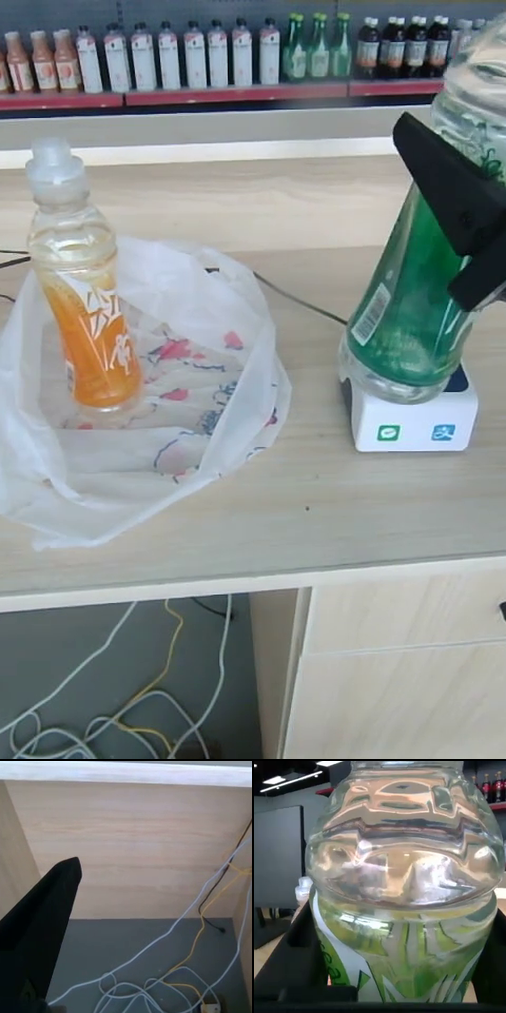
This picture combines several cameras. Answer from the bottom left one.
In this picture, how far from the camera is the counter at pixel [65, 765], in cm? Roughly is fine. around 23 cm
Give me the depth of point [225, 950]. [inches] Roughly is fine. around 47 in
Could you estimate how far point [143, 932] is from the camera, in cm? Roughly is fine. around 127 cm
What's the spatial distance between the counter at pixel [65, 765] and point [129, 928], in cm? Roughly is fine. around 109 cm
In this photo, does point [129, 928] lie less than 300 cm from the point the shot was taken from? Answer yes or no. yes
